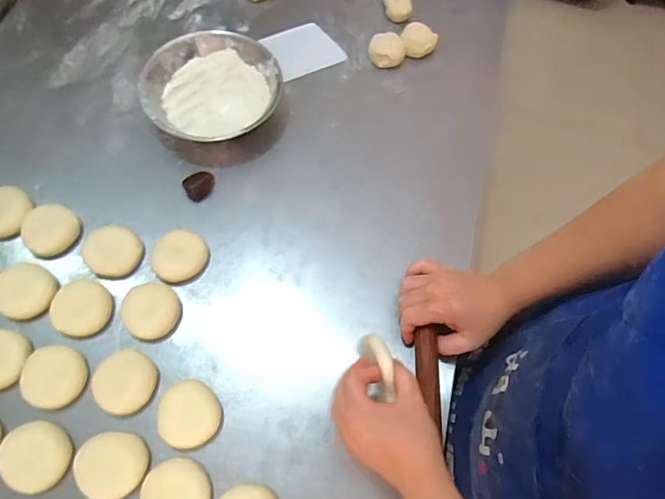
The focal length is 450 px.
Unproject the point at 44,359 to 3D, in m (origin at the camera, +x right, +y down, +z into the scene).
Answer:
(-0.322, 0.123, 0.500)

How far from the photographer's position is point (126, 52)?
0.704 m

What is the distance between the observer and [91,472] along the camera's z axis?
0.444 metres

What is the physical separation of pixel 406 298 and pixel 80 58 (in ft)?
2.035

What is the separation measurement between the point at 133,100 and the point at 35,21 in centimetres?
23.7

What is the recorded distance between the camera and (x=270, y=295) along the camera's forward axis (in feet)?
1.856

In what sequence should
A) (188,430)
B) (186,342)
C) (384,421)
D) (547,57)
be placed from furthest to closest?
(547,57)
(186,342)
(188,430)
(384,421)

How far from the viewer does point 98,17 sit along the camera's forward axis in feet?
2.400

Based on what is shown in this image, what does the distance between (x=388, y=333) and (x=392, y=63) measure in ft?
1.393

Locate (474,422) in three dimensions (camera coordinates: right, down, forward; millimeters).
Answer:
(161, 196, 508)

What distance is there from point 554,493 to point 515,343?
0.184 meters

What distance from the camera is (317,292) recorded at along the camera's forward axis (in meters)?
0.574

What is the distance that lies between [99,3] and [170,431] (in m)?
0.692

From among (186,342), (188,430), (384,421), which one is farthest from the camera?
(186,342)

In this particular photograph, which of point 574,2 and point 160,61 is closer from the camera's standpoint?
point 160,61

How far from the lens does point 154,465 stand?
0.470 m

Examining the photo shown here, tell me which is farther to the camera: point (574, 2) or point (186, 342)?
point (574, 2)

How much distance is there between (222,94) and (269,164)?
5.40 inches

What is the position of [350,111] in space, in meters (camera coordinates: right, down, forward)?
(0.027, -0.208, 0.675)

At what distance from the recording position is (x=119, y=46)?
0.708 metres

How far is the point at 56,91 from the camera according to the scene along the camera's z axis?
26.79 inches

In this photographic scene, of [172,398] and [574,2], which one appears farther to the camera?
[574,2]

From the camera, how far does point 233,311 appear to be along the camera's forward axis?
55.3 cm
